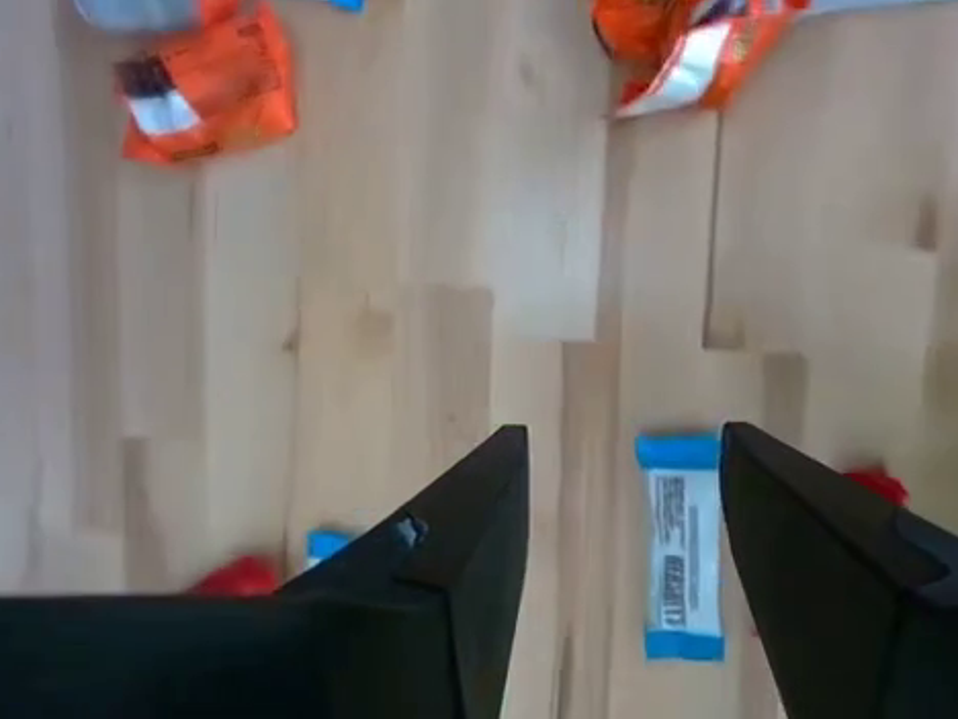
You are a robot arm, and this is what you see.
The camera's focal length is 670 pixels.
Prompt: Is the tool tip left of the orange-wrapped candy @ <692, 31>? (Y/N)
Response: Y

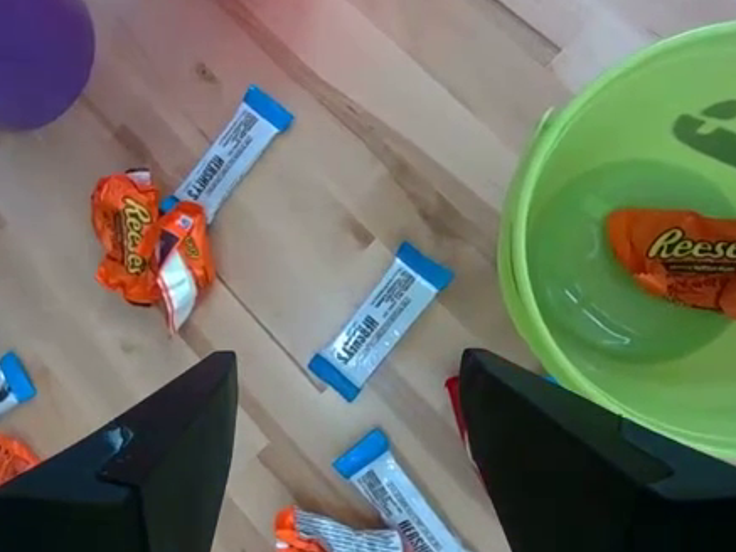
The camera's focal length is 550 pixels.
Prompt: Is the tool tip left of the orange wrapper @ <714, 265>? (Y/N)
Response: Y

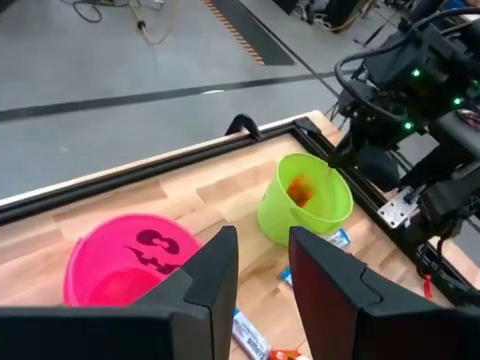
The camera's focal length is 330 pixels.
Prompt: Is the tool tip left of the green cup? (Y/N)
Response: Y

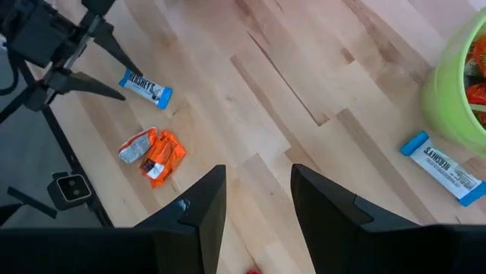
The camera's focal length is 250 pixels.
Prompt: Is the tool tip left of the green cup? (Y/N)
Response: Y

